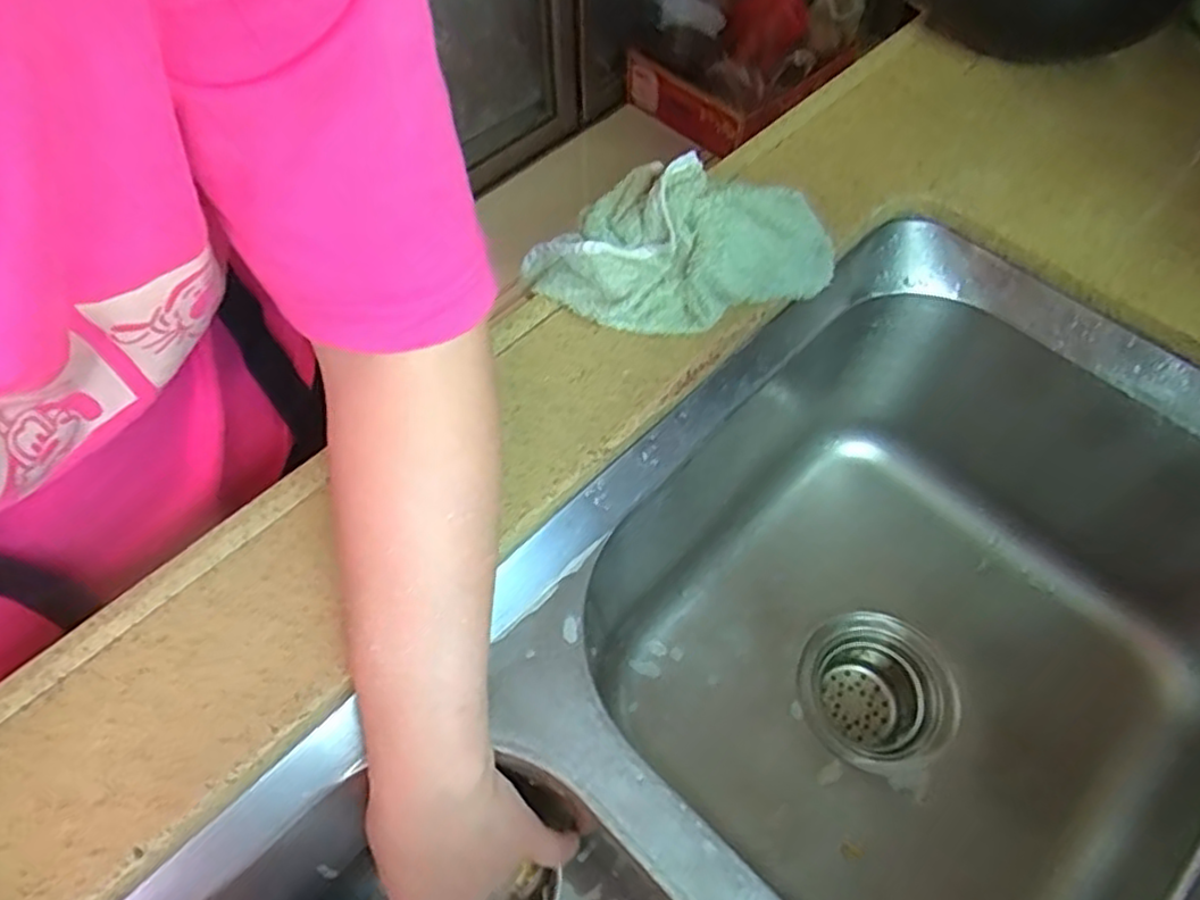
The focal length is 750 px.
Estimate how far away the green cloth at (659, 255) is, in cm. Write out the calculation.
Edges: (529, 288), (808, 200)
True size ≈ 16.4 cm
Size in pixels = sqrt((808 - 529)^2 + (288 - 200)^2) = 293 px
Distance from the camera = focal length * true size / size in pixels = 750 * 16.4 / 293 = 42.0 cm
